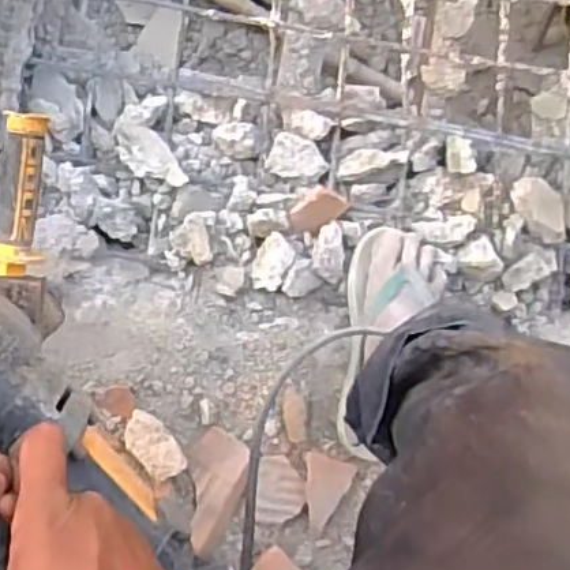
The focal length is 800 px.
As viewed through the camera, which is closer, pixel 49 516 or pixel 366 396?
pixel 49 516

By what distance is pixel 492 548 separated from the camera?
17.22 inches

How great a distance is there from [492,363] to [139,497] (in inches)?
10.14

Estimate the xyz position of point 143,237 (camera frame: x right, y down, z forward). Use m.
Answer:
(-0.176, -0.059, 0.970)

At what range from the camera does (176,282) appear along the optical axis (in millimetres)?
975

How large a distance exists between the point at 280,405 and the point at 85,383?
0.754 ft

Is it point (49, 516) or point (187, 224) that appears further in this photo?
point (187, 224)

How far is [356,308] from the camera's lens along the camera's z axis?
0.968 metres

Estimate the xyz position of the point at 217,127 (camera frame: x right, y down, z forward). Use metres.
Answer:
(-0.087, -0.201, 1.000)

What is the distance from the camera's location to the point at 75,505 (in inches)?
15.97

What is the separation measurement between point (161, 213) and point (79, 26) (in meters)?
0.367

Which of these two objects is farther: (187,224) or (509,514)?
(187,224)

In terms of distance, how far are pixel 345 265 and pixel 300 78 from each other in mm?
305

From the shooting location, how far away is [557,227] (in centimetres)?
103.3

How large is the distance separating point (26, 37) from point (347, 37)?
427mm

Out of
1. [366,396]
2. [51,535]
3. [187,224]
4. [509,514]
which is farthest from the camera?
[187,224]

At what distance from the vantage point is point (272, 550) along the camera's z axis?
95.0cm

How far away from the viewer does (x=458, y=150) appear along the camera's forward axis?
3.412 feet

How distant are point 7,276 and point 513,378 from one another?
613 mm

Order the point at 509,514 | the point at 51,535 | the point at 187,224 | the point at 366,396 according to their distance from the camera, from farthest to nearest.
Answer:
the point at 187,224 > the point at 366,396 > the point at 509,514 > the point at 51,535

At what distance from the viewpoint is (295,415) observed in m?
0.959

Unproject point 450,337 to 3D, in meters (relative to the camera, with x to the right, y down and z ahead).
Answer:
(0.118, 0.037, 0.620)

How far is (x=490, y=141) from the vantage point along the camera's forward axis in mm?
1064
